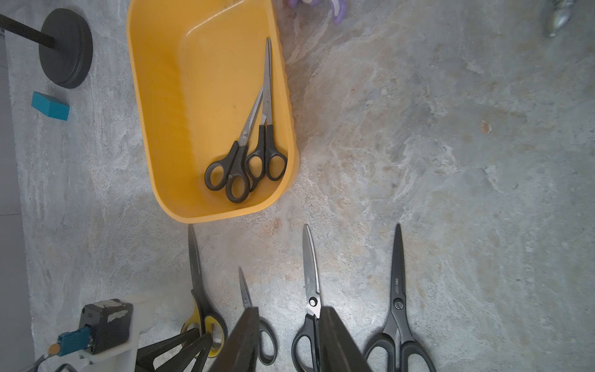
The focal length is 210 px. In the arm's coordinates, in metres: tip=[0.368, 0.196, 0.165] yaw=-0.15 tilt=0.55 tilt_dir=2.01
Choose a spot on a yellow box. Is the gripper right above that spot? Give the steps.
Yellow box: at (195, 42)
Where the gripper would land: (333, 241)
Error right in the image ~ -0.180 m
Error up in the image ~ 0.239 m
Image right, in the arm's axes = (cos(yaw), sin(yaw)) = (cos(-0.15), sin(-0.15)) = (0.989, -0.149)
Image up, in the arm's axes = (-sin(yaw), cos(yaw)) = (0.149, 0.989)
Move = error right * image right + error up * image up = -0.180 * (0.989, -0.149) + 0.239 * (0.149, 0.989) = (-0.142, 0.263) m
New position = tip + move = (0.368, 0.196) + (-0.142, 0.263) = (0.226, 0.459) m
Length of the move = sqrt((-0.142)**2 + 0.263**2) = 0.299 m
Lined up (within 0.02 m)? 0.299 >= 0.02, so no
